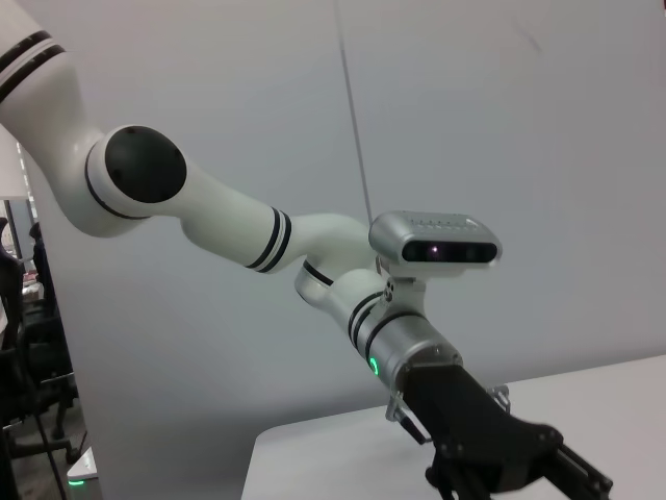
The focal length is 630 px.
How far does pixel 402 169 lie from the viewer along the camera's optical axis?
892 mm

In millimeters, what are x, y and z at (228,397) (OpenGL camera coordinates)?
(-162, -211, -917)

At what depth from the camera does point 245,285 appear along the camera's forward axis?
0.90 metres

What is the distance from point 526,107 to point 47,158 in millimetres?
654

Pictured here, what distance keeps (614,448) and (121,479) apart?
0.67 meters

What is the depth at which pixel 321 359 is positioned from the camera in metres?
0.92

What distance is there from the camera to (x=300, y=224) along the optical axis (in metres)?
0.57

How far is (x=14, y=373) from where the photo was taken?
2.35 m

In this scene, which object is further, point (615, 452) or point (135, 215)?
point (615, 452)

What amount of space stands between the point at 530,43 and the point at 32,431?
2695mm

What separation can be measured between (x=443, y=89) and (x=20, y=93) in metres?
0.59

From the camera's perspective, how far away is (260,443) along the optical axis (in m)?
0.87

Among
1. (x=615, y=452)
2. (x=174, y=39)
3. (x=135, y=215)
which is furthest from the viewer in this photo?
(x=174, y=39)

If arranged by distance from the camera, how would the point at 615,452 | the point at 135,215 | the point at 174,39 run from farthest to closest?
1. the point at 174,39
2. the point at 615,452
3. the point at 135,215

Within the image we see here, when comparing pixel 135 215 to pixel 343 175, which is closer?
pixel 135 215

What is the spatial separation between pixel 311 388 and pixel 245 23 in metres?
0.52

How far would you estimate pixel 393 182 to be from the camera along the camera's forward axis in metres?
0.89

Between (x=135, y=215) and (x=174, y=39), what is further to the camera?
(x=174, y=39)

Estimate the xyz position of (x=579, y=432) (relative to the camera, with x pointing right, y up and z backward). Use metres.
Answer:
(0.282, -0.213, -0.750)

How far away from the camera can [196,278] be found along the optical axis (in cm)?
89.1

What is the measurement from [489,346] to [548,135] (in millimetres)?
315

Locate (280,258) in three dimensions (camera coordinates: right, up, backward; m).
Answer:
(-0.053, -0.006, -0.555)

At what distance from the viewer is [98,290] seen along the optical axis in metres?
0.88
